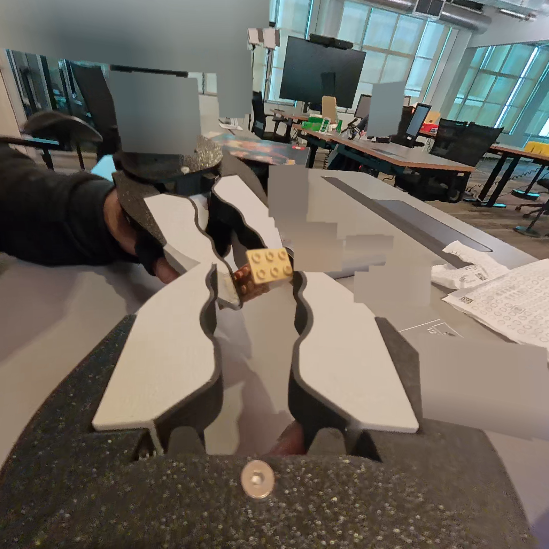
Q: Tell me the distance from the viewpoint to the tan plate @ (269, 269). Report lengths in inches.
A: 5.3
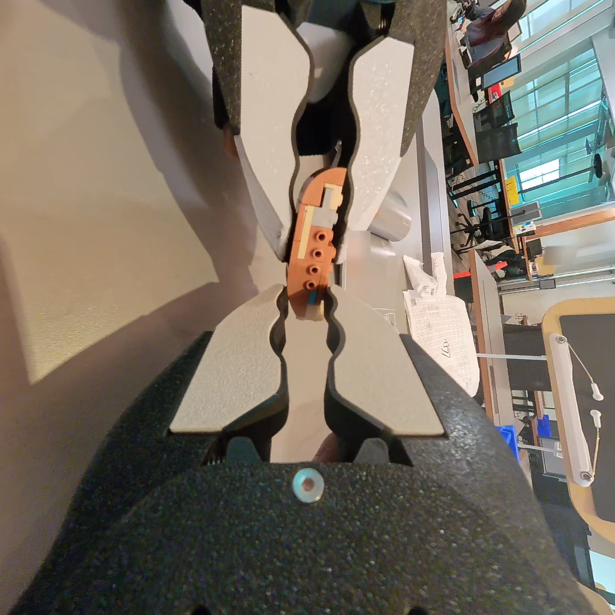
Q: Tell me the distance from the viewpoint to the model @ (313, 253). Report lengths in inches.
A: 4.7
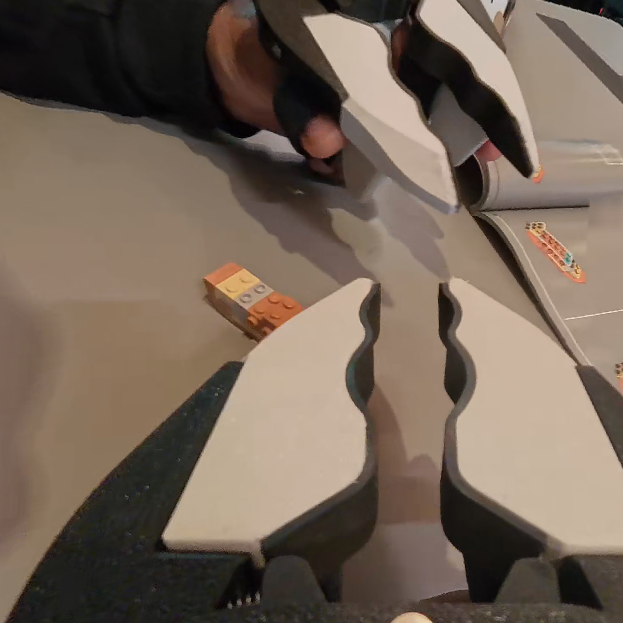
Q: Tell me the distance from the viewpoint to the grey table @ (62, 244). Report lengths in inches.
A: 9.4
